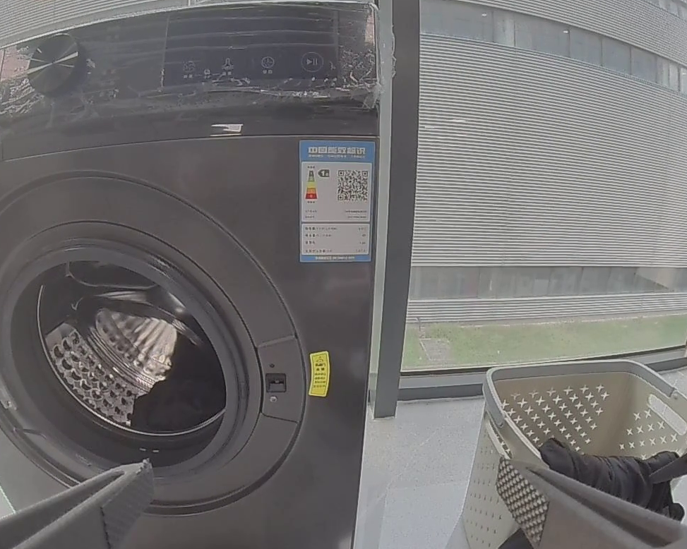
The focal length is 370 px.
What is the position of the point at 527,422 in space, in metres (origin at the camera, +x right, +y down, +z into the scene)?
(0.375, 0.295, 0.670)

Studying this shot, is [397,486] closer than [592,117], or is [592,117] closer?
[397,486]

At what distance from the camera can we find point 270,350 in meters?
0.371

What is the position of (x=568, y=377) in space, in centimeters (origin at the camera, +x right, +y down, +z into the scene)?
(44.5, 19.9, 64.7)

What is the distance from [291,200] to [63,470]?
50.2cm

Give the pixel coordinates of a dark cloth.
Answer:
(182,399)

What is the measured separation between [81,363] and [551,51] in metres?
1.330

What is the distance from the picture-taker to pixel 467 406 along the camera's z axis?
1084 mm

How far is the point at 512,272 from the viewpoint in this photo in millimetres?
1093

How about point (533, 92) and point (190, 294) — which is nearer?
point (190, 294)

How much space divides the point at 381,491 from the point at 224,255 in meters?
0.702

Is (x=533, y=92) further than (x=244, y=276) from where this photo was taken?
Yes

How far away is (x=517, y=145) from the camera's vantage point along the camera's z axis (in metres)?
0.959

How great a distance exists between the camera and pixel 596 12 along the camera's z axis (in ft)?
2.777

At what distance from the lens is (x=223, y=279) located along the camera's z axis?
34.5 cm

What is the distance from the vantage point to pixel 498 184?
3.262 ft

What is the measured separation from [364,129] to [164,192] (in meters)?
0.190

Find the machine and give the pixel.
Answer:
[128, 363]

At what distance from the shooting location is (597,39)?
879 mm
